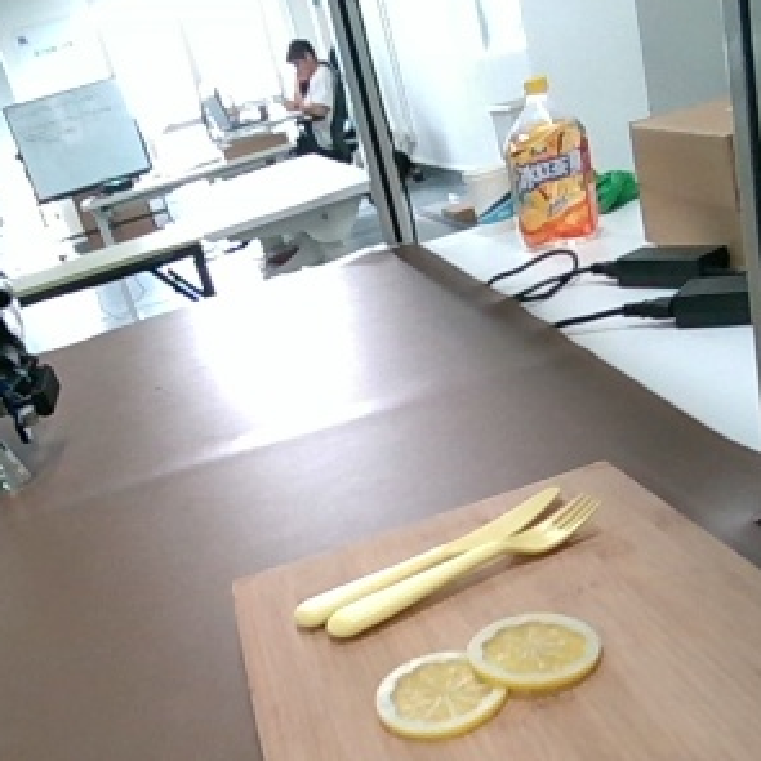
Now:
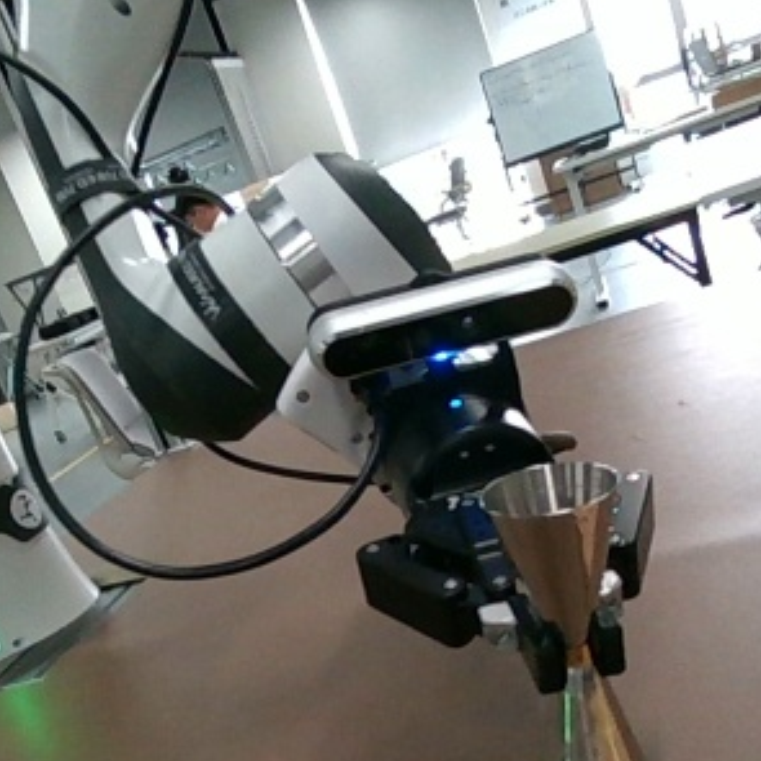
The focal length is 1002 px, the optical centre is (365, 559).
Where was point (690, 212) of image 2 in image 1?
[195, 247]
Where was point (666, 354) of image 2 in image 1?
[153, 355]
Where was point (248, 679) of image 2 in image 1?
out of view
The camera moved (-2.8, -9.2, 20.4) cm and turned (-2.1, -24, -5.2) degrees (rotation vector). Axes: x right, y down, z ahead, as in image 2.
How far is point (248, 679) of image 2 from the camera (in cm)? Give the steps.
In image 1: out of view, so can't triangulate
Estimated depth ≈ 69.9 cm
